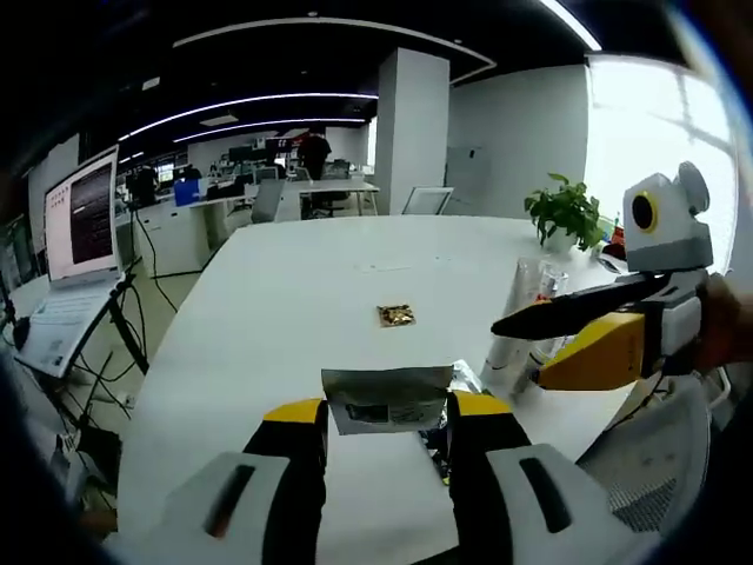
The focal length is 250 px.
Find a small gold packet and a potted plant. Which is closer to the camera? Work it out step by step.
Small gold packet: at (397, 314), depth ~ 46.4 cm
Potted plant: at (567, 210), depth ~ 76.6 cm
Compare the depths: 46.4 < 76.6
Closer to the camera: small gold packet
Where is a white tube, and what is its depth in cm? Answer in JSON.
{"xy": [507, 357], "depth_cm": 28.8}
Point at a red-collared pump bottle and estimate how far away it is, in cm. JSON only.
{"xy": [550, 280], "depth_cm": 26.3}
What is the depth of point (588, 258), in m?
0.878
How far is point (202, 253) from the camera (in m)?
2.226
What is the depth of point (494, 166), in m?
2.788
